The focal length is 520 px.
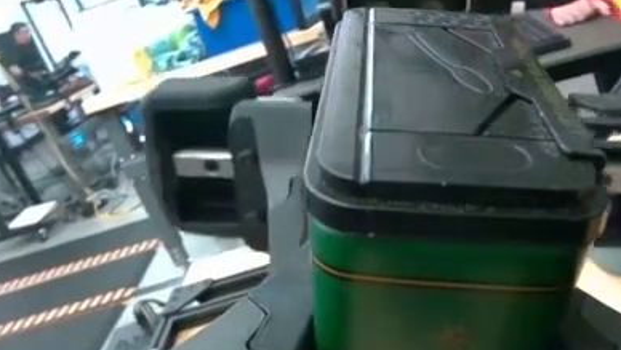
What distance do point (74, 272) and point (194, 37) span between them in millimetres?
1616

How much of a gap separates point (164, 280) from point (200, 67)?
106.4cm

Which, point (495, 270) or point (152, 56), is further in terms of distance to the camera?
point (152, 56)

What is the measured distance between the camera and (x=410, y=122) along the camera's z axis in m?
0.064

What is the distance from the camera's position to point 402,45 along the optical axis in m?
0.081

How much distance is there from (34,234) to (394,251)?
4482mm

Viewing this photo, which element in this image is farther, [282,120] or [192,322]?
[192,322]

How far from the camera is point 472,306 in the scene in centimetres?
6.1

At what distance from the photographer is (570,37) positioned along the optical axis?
1165 mm

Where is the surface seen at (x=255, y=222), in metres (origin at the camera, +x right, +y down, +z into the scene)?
(-0.019, 0.017, 0.186)

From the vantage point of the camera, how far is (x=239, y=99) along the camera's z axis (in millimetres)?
185

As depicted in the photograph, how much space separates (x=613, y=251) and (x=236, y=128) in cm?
46.2

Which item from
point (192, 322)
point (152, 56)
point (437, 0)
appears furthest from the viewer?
point (152, 56)

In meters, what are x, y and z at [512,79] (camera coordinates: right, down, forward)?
(0.029, -0.014, 0.073)

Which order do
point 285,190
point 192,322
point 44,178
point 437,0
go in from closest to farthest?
1. point 285,190
2. point 437,0
3. point 192,322
4. point 44,178

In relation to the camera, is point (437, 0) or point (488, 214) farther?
point (437, 0)

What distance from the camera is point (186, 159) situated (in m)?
0.195

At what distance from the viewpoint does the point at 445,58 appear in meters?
0.077

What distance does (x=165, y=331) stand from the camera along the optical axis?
662 mm

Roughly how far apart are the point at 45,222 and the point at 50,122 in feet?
2.430

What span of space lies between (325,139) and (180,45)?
2554mm

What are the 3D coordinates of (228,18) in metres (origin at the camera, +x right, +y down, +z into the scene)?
(-0.383, -0.741, 2.484)

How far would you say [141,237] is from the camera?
130.35 inches
